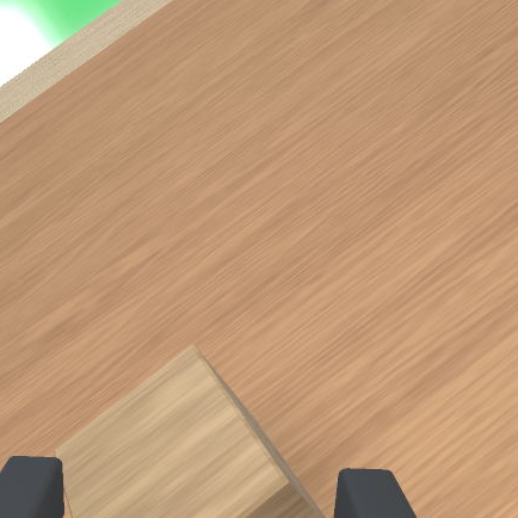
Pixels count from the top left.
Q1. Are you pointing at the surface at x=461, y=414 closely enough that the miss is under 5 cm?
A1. no

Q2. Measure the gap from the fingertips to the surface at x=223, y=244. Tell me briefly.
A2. Something like 15 cm.

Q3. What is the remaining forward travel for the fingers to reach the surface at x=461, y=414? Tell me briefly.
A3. Approx. 3 cm.

